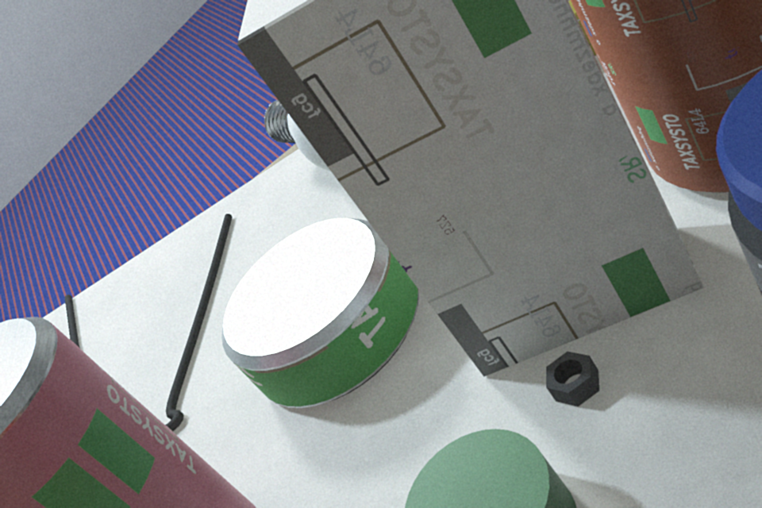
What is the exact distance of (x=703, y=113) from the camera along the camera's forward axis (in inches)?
12.35

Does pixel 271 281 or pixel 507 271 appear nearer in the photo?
pixel 507 271

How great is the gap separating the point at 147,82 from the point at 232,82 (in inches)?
24.29

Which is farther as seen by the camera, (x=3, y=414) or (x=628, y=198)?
(x=628, y=198)

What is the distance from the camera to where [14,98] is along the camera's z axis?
10.525ft

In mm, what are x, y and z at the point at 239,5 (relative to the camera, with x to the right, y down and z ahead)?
(-531, -932, 3422)

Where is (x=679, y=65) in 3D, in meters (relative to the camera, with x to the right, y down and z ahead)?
(0.099, -0.063, 0.303)

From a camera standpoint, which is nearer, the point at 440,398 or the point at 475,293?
the point at 475,293

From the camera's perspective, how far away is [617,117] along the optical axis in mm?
275

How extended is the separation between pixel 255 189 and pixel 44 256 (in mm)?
2318

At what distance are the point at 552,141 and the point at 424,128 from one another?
4.0cm

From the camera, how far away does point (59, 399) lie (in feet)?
0.890

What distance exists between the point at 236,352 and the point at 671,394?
0.176 metres

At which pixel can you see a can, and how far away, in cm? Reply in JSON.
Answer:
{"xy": [320, 313], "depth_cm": 36.6}

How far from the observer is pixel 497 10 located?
253 millimetres

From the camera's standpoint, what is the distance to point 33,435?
26.4 centimetres

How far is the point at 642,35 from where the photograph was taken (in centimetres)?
30.1

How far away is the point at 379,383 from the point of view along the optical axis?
37.3cm
